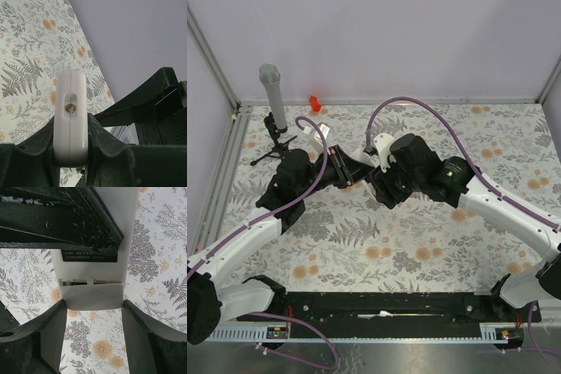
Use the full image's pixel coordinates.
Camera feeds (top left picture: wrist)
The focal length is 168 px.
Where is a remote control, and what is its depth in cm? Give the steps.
Pixel: (69, 93)
Edges: (70, 69), (70, 165)
Apparent size = 165 - 69 = 96 px
Actual size ~ 5.0 cm
Distance = focal length * actual size / apparent size = 168 * 5.0 / 96 = 8.8 cm
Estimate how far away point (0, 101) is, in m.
0.359
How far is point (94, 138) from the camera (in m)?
0.085
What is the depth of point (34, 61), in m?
0.473
